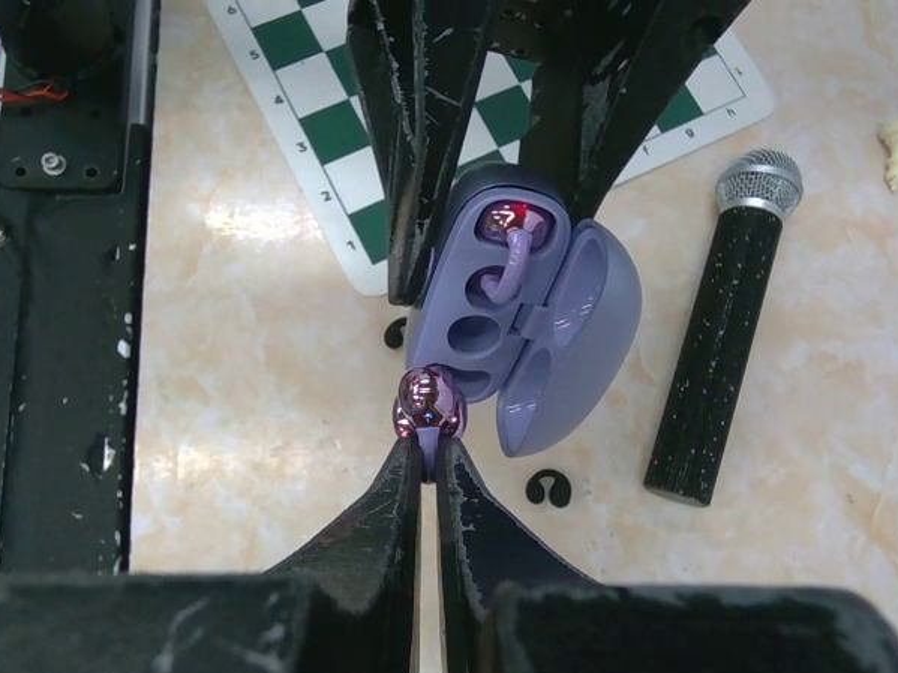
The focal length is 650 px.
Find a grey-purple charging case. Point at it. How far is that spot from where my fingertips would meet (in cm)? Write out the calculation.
Where the fingertips would meet: pixel (432, 453), depth ≈ 14.9 cm
Grey-purple charging case: pixel (535, 348), depth ≈ 15.7 cm
Ahead = object depth − fingertip depth = 15.7 − 14.9 = 0.8 cm
Right of the fingertips ≈ 2.5 cm
Down from the fingertips ≈ -2.4 cm
Total distance = √(ahead² + right² + down²) = √(0.8² + 2.5² + (-2.4)²) = 3.6 cm
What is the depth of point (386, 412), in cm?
38.8
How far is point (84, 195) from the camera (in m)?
0.391
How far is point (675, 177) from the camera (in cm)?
44.3
